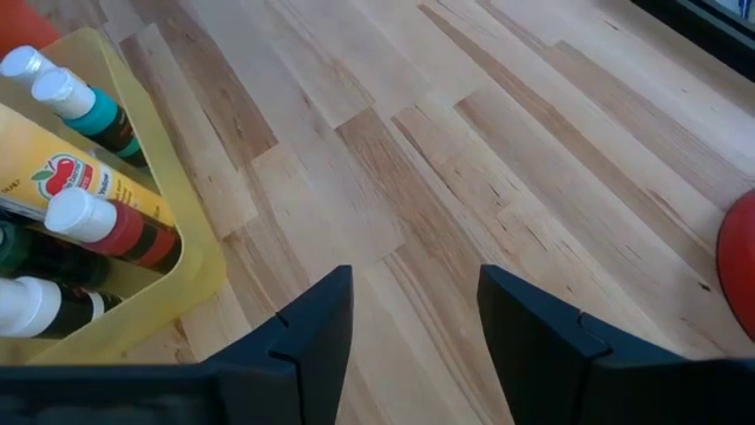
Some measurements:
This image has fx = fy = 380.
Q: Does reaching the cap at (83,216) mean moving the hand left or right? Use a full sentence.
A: Aligning the TCP with the cap at (83,216) requires a shift to the left.
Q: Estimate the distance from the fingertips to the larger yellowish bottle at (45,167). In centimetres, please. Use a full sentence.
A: The larger yellowish bottle at (45,167) sits 22.6 cm from the gripper's fingertips.
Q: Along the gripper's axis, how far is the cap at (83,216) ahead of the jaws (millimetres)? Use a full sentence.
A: Along the tool axis, the cap at (83,216) sits beyond the tool tip by 97 mm.
